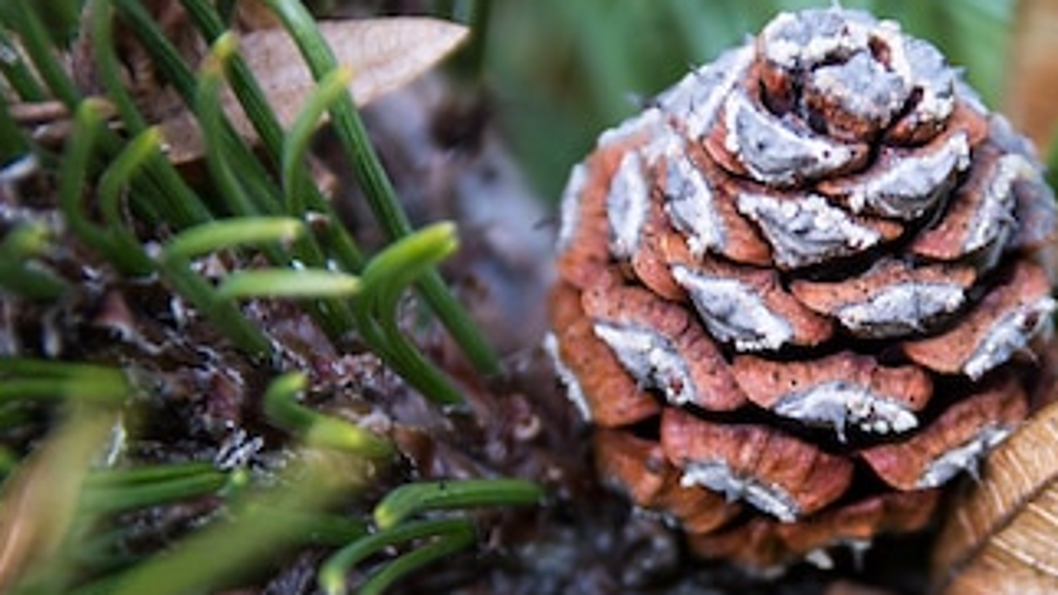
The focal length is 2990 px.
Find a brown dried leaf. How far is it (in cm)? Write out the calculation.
Pixel: (294, 80)
Edge pixels: (162, 126), (464, 27)
Apparent size = √((464 − 162)² + (126 − 27)²) = 318 px
Physical size ≈ 2.2 cm
Depth = focal length × physical size ÷ apparent size = 2990 × 2.2 ÷ 318 = 20.7 cm
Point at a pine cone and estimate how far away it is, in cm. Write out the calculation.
Pixel: (803, 290)
Edge pixels: (691, 540), (928, 47)
Apparent size = √((928 − 691)² + (540 − 47)²) = 547 px
Physical size ≈ 3.8 cm
Depth = focal length × physical size ÷ apparent size = 2990 × 3.8 ÷ 547 = 20.8 cm
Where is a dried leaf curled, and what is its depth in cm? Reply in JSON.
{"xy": [1036, 530], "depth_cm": 20.6}
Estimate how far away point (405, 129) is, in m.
0.246
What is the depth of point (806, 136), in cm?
20.4
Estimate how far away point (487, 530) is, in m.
0.222
